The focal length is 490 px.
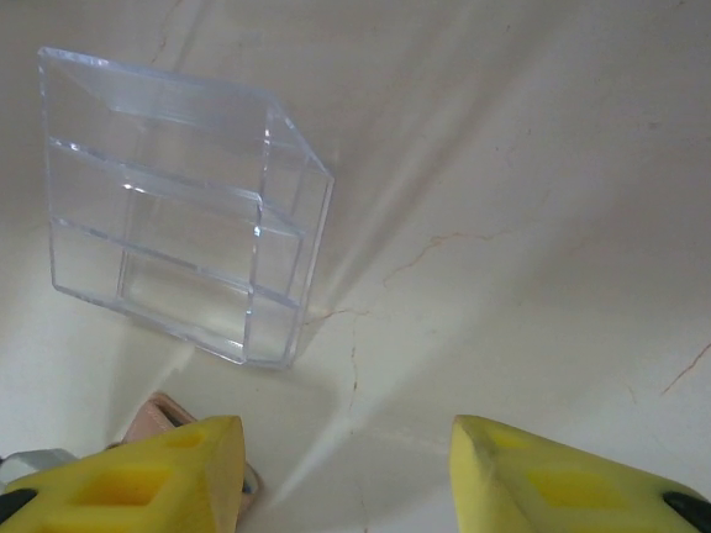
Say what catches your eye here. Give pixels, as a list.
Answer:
- clear plastic box [184,206]

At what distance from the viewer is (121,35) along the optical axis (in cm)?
24.0

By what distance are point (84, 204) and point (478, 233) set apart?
20.8 cm

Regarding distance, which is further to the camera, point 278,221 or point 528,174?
point 278,221

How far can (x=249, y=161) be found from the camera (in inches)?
8.88

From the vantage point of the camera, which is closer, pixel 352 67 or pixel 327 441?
pixel 352 67

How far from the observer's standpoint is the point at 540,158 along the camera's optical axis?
0.188 metres

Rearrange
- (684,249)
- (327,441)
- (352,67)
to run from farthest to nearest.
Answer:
1. (327,441)
2. (352,67)
3. (684,249)

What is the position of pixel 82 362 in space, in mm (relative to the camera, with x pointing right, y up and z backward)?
(-157, -55, -273)

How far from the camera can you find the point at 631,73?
0.175 metres

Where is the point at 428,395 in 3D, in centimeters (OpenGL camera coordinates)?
(3.2, -5.6, -21.2)

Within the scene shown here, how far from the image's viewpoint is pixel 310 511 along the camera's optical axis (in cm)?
23.7

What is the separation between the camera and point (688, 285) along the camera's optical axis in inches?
6.99

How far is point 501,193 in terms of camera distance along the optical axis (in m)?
0.194

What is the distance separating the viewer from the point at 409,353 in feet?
0.698

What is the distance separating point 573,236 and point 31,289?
0.291m

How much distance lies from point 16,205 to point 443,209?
0.807 feet

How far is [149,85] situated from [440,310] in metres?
0.178
